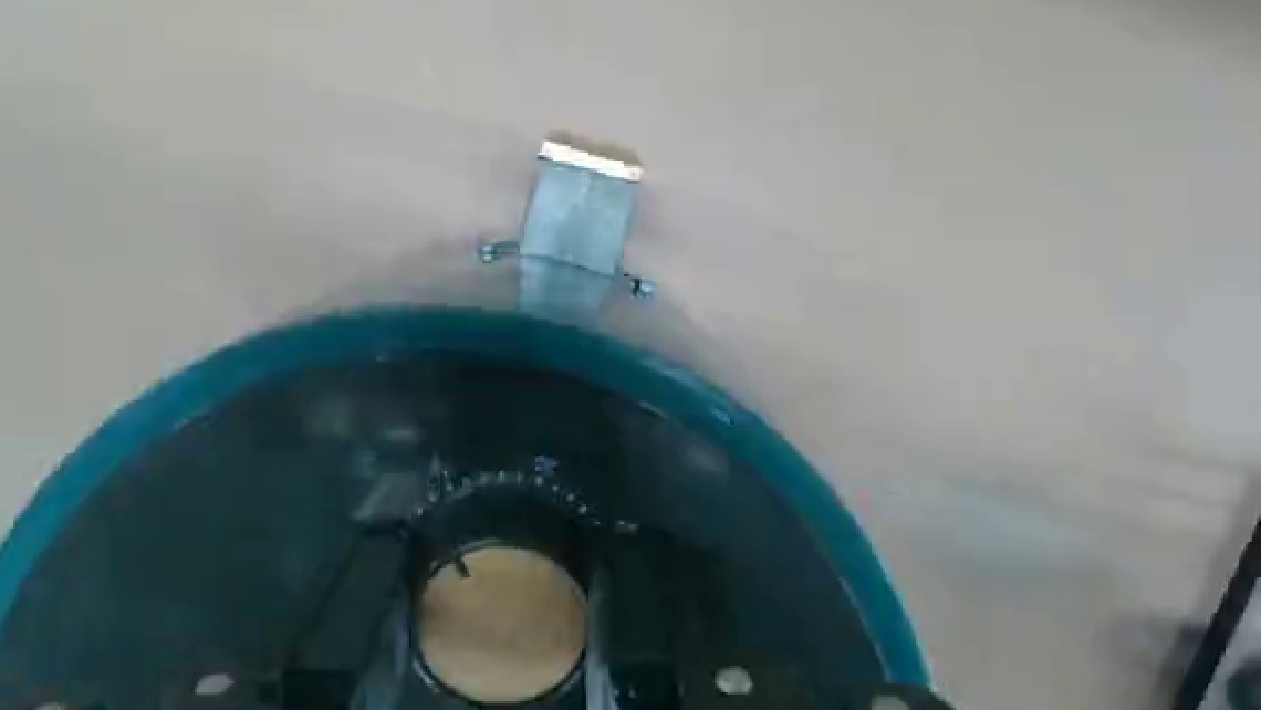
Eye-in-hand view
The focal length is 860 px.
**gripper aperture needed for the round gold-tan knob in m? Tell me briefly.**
Roughly 0.031 m.

